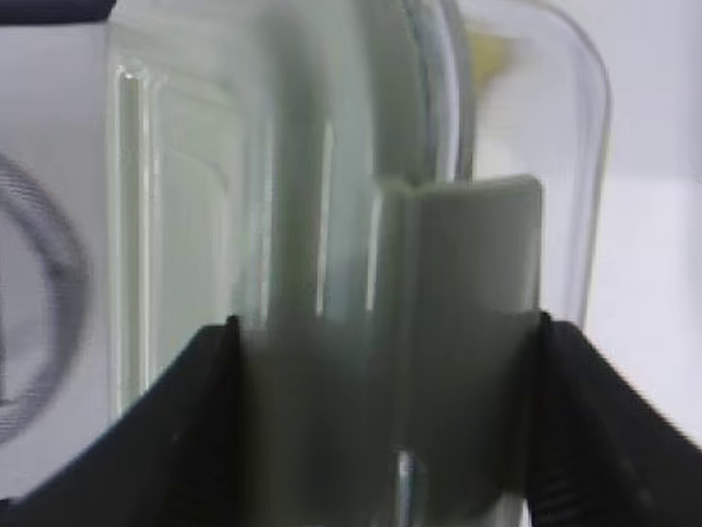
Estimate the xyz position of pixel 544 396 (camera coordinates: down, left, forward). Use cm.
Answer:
(1.6, -2.4, 10.3)

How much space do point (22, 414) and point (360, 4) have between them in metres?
0.24

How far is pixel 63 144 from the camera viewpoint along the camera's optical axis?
33.8 cm

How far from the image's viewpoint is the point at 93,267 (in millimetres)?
308

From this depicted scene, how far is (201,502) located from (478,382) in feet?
0.12

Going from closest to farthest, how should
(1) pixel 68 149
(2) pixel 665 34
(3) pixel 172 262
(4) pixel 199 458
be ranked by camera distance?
(4) pixel 199 458
(3) pixel 172 262
(2) pixel 665 34
(1) pixel 68 149

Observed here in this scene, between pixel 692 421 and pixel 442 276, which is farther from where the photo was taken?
pixel 692 421

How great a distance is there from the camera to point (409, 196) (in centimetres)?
9.4

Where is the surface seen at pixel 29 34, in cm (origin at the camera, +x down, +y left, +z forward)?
(-9.8, 13.8, 35.8)

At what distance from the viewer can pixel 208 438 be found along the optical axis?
9.4 cm

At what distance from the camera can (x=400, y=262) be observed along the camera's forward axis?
96mm

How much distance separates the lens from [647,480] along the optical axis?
0.255 ft

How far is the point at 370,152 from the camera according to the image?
0.10 m

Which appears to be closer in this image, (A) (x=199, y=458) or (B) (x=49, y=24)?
(A) (x=199, y=458)

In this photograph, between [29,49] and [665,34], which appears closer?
[665,34]

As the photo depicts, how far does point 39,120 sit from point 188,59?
0.772 ft

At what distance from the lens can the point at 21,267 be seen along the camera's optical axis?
320 millimetres

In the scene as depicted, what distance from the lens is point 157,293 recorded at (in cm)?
15.1

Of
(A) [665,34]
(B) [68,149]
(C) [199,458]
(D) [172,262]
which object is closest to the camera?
(C) [199,458]

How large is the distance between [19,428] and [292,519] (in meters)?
0.21

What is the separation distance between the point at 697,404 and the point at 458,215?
0.18m

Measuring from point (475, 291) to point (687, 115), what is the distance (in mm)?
166

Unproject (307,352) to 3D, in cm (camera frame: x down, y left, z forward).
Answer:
(1.1, 0.5, 10.5)
